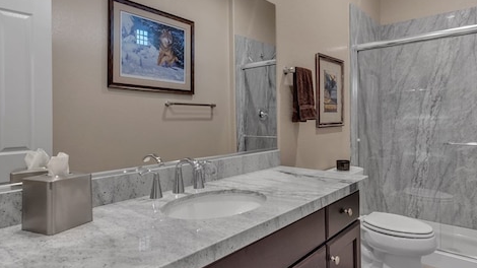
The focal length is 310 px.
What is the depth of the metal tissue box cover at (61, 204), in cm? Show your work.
Opposite edges: (21, 204), (92, 204)
Real size: about 18.4 cm
Apparent size = 92 - 21 = 71 px
Distance from the camera = focal length * real size / apparent size = 310 * 18.4 / 71 = 80.3 cm
